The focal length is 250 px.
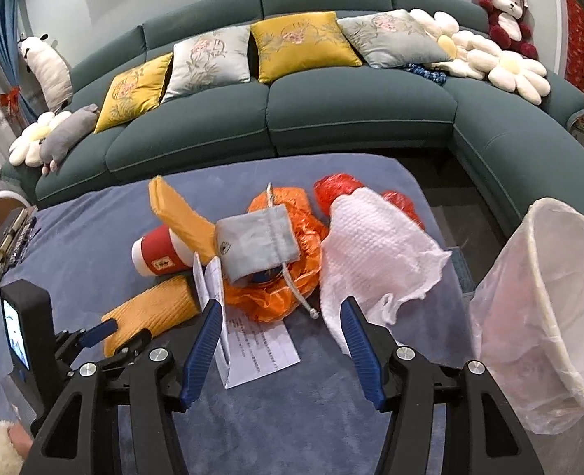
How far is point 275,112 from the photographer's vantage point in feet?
2.546

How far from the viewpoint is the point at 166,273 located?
274 mm

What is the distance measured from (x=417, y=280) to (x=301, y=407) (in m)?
0.144

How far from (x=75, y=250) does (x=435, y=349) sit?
22.67 inches

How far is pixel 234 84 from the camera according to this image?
36.12 inches

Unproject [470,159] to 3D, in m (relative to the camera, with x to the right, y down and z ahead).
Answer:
(0.608, -0.265, 0.686)

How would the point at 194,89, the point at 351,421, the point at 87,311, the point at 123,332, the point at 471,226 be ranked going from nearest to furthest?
the point at 351,421 < the point at 123,332 < the point at 87,311 < the point at 471,226 < the point at 194,89

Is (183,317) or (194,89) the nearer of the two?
(183,317)

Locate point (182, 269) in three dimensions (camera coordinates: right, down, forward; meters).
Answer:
(-0.125, 0.036, 0.271)

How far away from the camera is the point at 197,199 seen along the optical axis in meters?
0.389

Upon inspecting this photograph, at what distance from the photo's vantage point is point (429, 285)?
0.566ft

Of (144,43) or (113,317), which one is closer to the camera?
(113,317)

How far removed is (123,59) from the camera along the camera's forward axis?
1023 millimetres

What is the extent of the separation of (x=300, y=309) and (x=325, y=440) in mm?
132

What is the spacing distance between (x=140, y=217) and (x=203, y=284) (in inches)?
10.58

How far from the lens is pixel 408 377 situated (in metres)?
0.061

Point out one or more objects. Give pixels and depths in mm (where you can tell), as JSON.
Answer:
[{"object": "paper", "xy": [255, 346], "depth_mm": 226}, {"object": "red bag", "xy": [337, 186], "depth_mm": 249}, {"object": "white tissue", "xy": [377, 248], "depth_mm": 195}, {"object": "plastic liner", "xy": [543, 306]}, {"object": "blue-covered table", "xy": [85, 244], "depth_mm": 364}, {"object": "orange plastic bag", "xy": [279, 298], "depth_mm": 223}]

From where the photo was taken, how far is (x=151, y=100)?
948mm
